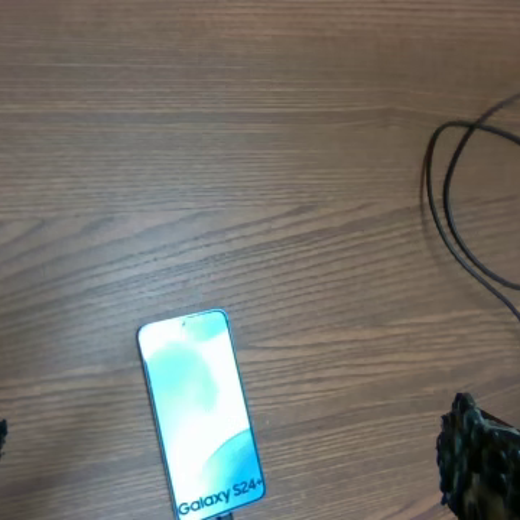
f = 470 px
Seen from the wrist camera, the phone at pixel (185, 344) is offset from the fingertips by 0.033 m left.
The camera sees the phone at pixel (185, 344) at a depth of 0.380 m.
